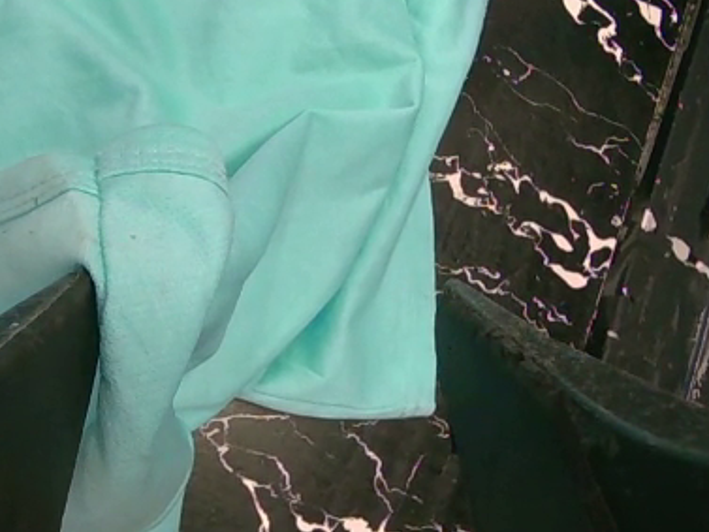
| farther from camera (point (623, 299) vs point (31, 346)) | point (623, 299) |
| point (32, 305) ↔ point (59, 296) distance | 0.6 cm |
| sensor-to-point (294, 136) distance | 29.5 cm |
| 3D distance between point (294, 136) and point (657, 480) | 24.4 cm |
